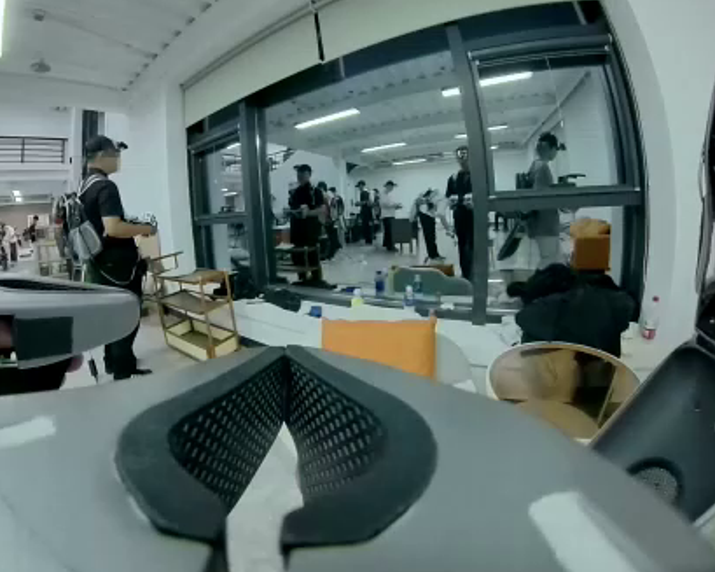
The point at column 282, row 322 and the point at column 229, row 245 differ in depth, and the closer of them is the point at column 282, row 322.
In this image, the depth of the point at column 259, row 177 is roughly 6 ft.
The pillow seen at column 381, row 343 sits 4 ft from the camera.
The range from the camera to the point at column 254, row 81 is 5 ft.
Between the point at column 259, row 177 and the point at column 282, row 322, the distance is 4 ft.
The photo places the point at column 264, row 90 at a depth of 6 ft.
Between the point at column 76, row 81 and the pillow seen at column 381, row 343, the distance is 14 ft.
Of the point at column 76, row 81 and the point at column 458, row 6, the one farther from the camera is the point at column 76, row 81.
